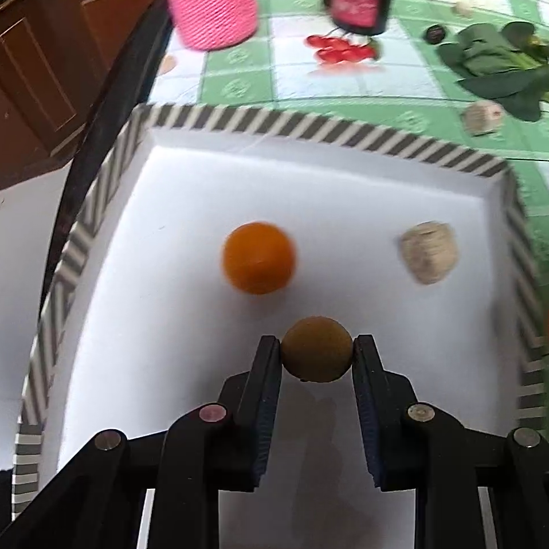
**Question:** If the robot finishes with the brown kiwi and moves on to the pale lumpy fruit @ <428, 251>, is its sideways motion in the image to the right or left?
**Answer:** right

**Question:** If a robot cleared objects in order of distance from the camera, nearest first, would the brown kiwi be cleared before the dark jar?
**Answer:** yes

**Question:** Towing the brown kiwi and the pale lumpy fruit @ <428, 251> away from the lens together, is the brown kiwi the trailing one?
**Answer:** yes

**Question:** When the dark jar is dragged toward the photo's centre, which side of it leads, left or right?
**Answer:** left

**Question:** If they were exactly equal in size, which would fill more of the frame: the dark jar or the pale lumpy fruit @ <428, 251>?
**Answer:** the pale lumpy fruit

